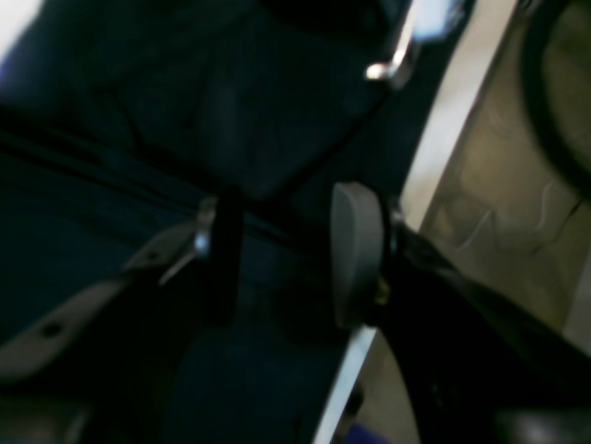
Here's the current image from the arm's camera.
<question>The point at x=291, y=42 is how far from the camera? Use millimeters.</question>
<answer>The camera is 194 millimeters from the point at x=291, y=42.</answer>
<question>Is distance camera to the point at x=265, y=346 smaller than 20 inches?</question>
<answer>Yes.</answer>
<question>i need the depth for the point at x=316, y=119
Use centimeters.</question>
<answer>Roughly 19.3 centimeters from the viewpoint.</answer>
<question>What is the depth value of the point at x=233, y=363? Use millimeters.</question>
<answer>Around 167 millimeters.</answer>
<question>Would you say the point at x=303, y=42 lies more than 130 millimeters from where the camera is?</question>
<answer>Yes.</answer>
